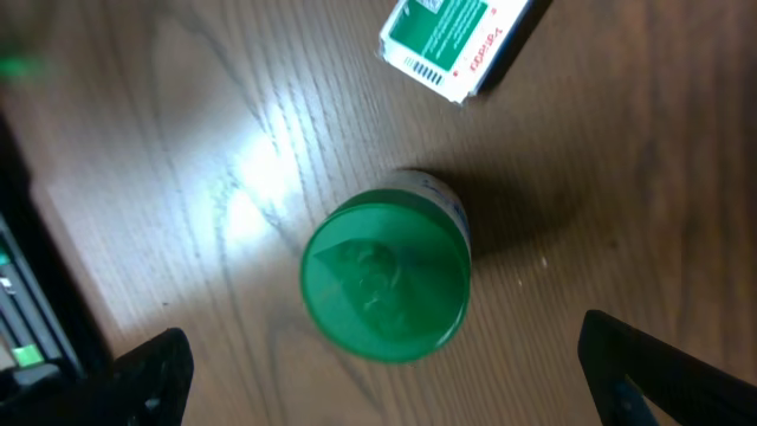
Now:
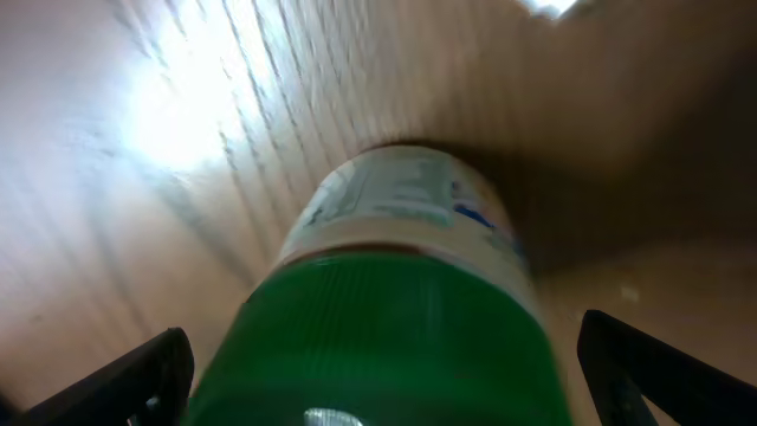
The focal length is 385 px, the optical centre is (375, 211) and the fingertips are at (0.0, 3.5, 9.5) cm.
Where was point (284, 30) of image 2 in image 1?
[337, 117]
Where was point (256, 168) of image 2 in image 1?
[317, 190]
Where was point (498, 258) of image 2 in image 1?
[443, 203]
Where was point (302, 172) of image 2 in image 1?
[343, 191]
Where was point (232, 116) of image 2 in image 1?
[306, 162]
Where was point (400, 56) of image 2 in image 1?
[395, 127]
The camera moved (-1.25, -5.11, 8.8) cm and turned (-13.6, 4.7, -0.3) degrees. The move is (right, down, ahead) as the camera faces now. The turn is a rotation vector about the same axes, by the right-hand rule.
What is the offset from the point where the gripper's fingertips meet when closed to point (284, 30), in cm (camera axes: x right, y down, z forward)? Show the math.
In image 1: (337, 117)
Lens distortion: small
Corrected for the turn = (337, 117) rotated by (13.6, -4.7, 0.3) degrees = (300, 10)
Shift in y = 10 - 30 = -20 px
Pixels from centre = 10 - 211 = -201 px
Depth = (focal length × move down - pixels from centre × move ahead) / shift = (385 × (-5.11) - (-201) × 8.8) / (-20) = (-1967.35 - (-1768.8)) / (-20) = -198.55 / (-20) = 9.9 cm
Right of the camera = (x - centre x) × depth / focal length = (284 - 375) × 9.9 / 385 = -2.3 cm
Down from the camera = (y - centre y) × depth / focal length = (30 - 211) × 9.9 / 385 = -4.7 cm
Offset = (right, down, depth) - fingertips = (-2.3, -4.7, 9.9) - (0.0, 3.5, 9.5) = (-2.3, -8.2, 0.4) cm
Between the fingers? no
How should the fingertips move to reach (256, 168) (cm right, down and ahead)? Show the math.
In image 1: (317, 190)
Lens distortion: small
Corrected for the turn = (317, 190) rotated by (13.6, -4.7, 0.3) degrees = (281, 94)
Shift in y = 94 - 168 = -74 px
Pixels from centre = 94 - 211 = -117 px
Depth = (focal length × move down - pixels from centre × move ahead) / shift = (385 × (-5.11) - (-117) × 8.8) / (-74) = (-1967.35 - (-1029.6)) / (-74) = -937.75 / (-74) = 12.7 cm
Right of the camera = (x - centre x) × depth / focal length = (256 - 375) × 12.7 / 385 = -3.9 cm
Down from the camera = (y - centre y) × depth / focal length = (168 - 211) × 12.7 / 385 = -1.4 cm
Offset = (right, down, depth) - fingertips = (-3.9, -1.4, 12.7) - (0.0, 3.5, 9.5) = (-3.9, -4.9, 3.2) cm
Between the fingers? no
